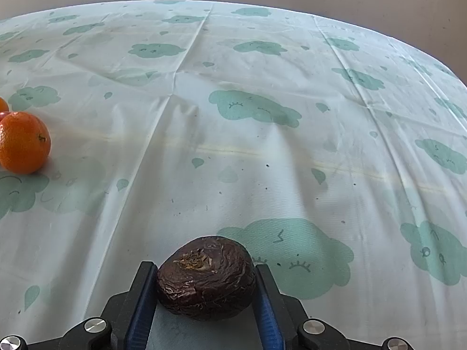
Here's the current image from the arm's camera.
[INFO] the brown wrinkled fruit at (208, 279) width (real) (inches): 1.4
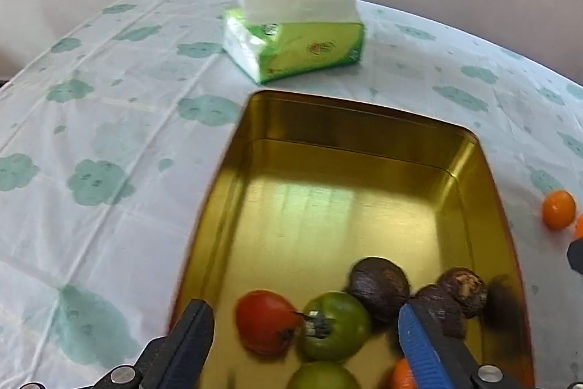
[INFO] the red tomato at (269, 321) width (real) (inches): 1.3
